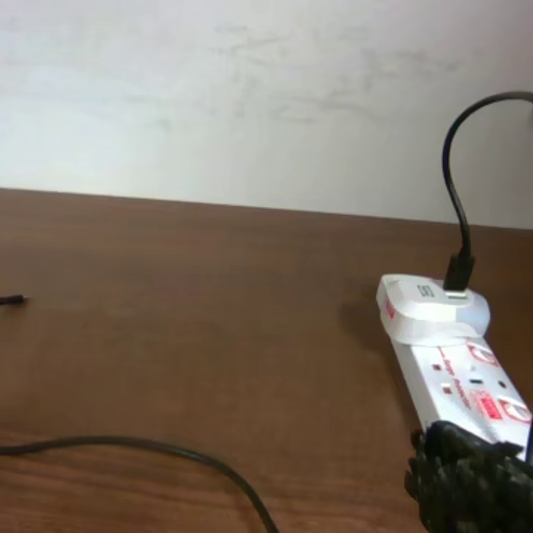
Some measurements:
The white plug block at (464, 393) sits on which side of the fingers, left or right? Return JSON. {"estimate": "right"}
